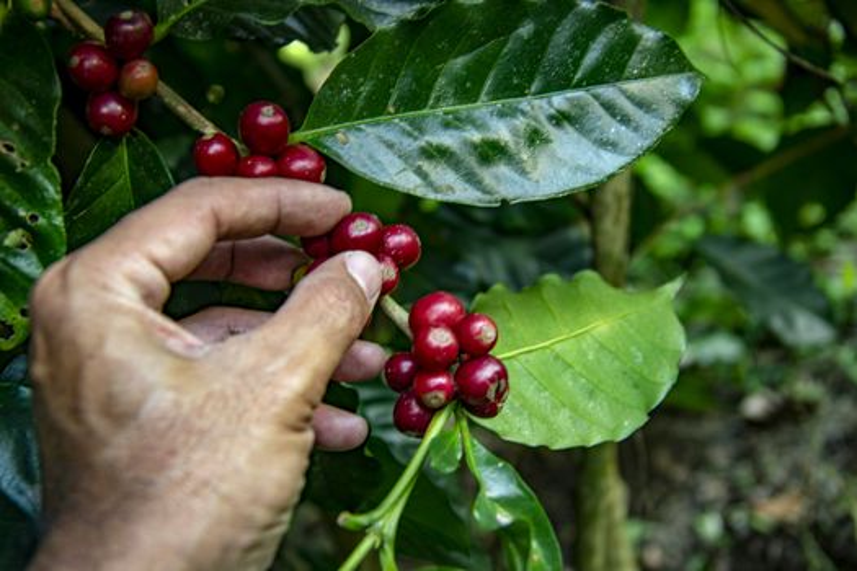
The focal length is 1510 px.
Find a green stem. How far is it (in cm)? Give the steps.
Pixel: (402, 480)
Edges: (358, 529), (454, 405)
Span in the image = sqrt((454 - 358)^2 + (529 - 405)^2) = 157 px
Actual span ≈ 3.9 cm
Depth = focal length * actual span / span in the image = 1510 * 3.9 / 157 = 37.5 cm
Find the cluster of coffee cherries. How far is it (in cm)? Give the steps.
Pixel: (446, 364)
Edges: (420, 434), (466, 310)
Span in the image = sqrt((466 - 420)^2 + (434 - 310)^2) = 132 px
Actual span ≈ 3.5 cm
Depth = focal length * actual span / span in the image = 1510 * 3.5 / 132 = 40.0 cm
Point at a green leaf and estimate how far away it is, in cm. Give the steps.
Pixel: (581, 359)
Edges: (475, 420), (683, 331)
Span in the image = sqrt((683 - 475)^2 + (420 - 331)^2) = 226 px
Actual span ≈ 6.7 cm
Depth = focal length * actual span / span in the image = 1510 * 6.7 / 226 = 44.8 cm
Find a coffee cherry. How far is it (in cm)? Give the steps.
Pixel: (265, 128)
Edges: (255, 101), (275, 154)
Span in the image = sqrt((275 - 255)^2 + (154 - 101)^2) = 57 px
Actual span ≈ 1.5 cm
Depth = focal length * actual span / span in the image = 1510 * 1.5 / 57 = 39.7 cm
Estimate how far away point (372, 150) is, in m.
0.42
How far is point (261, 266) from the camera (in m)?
0.44
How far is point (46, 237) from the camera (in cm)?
41.6
